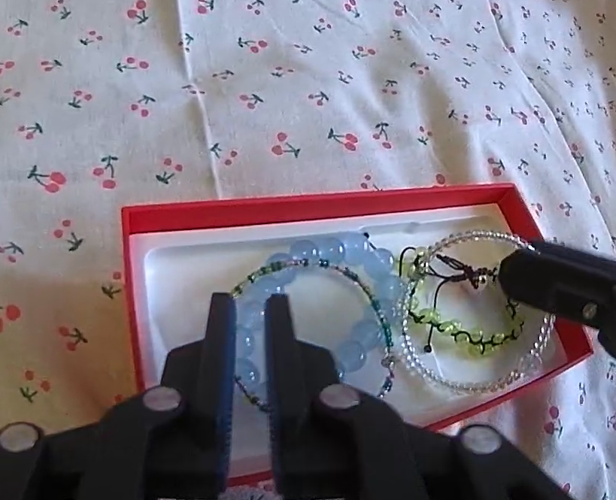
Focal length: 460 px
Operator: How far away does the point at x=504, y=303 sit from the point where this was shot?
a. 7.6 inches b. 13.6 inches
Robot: a
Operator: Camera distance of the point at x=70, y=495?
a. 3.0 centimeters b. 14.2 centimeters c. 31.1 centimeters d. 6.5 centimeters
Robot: d
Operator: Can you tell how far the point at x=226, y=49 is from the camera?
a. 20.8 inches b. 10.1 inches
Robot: b
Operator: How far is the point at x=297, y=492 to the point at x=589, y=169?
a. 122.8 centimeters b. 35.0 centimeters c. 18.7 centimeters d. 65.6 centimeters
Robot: b
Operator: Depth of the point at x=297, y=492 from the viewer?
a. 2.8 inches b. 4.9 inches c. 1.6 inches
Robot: a
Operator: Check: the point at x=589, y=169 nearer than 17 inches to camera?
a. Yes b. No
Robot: a
